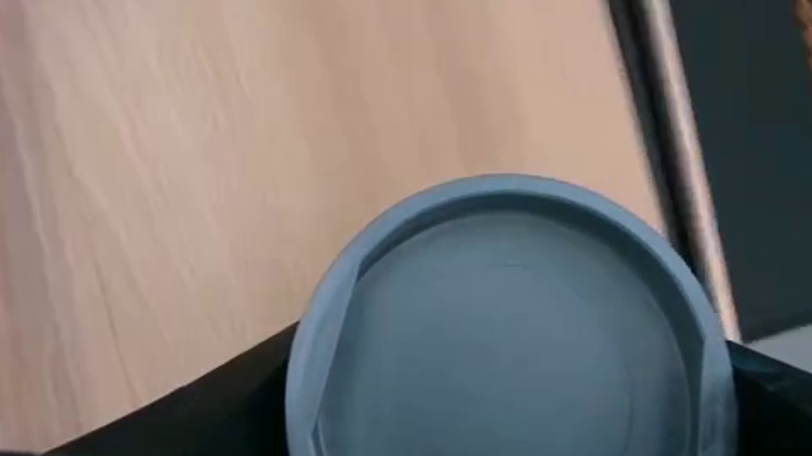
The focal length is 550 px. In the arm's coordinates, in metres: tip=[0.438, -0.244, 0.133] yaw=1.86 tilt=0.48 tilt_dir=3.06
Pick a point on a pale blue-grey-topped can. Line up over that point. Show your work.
Pale blue-grey-topped can: pixel (506, 359)
Spot straight below the gripper: (496, 334)
Gap right in the image ≈ -0.005 m
Gap up in the image ≈ -0.002 m
Image right, in the arm's axes = (cos(yaw), sin(yaw)) = (cos(1.86), sin(1.86)) = (-0.285, 0.958)
Image up, in the arm's axes = (-sin(yaw), cos(yaw)) = (-0.958, -0.285)
Move = gap right * image right + gap up * image up = -0.005 * (-0.285, 0.958) + (-0.002) * (-0.958, -0.285) = (0.003, -0.004) m
Target = tip + move = (0.438, -0.244) + (0.003, -0.004) = (0.441, -0.248) m
Length of the move = sqrt(0.003^2 + (-0.004)^2) = 0.005 m
Lined up before moving (within 0.02 m)? 0.005 < 0.02, so yes
